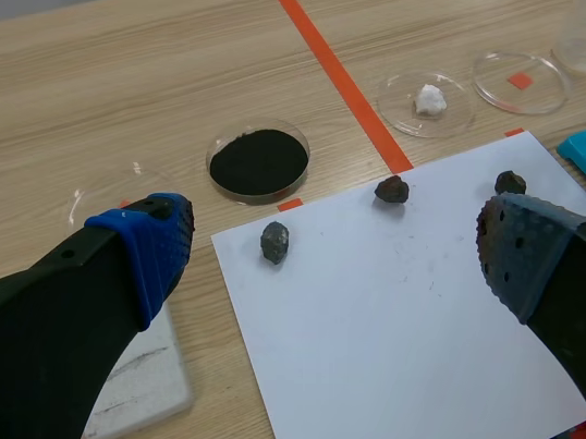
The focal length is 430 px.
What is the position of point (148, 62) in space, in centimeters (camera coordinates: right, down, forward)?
(-15.6, -17.0, 46.0)

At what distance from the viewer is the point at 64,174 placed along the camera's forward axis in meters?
0.38

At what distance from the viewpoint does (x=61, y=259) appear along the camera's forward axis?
0.08 m

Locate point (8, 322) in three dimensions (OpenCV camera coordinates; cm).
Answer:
(-4.4, 1.6, 6.6)

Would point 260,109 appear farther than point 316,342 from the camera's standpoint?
Yes

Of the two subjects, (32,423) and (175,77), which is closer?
(32,423)

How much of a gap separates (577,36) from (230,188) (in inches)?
14.70

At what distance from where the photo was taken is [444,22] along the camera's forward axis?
48.5cm

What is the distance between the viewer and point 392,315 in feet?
0.96

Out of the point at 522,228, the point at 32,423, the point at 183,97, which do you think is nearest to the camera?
the point at 32,423

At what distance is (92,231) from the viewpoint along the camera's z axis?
9.2 centimetres

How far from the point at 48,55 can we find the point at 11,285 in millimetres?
503

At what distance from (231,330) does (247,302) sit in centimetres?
2.3

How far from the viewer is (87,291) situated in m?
0.08

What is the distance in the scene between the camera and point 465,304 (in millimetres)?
297

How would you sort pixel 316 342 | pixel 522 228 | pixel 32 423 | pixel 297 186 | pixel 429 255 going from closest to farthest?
1. pixel 32 423
2. pixel 522 228
3. pixel 316 342
4. pixel 429 255
5. pixel 297 186

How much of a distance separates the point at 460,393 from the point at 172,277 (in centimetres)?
22.3

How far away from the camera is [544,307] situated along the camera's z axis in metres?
0.10

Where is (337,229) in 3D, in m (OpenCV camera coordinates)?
(0.034, 0.008, 0.333)

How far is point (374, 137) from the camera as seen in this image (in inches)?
15.24

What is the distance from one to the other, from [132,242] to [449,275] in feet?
0.86

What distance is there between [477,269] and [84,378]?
287mm

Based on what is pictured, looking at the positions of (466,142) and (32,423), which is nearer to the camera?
(32,423)
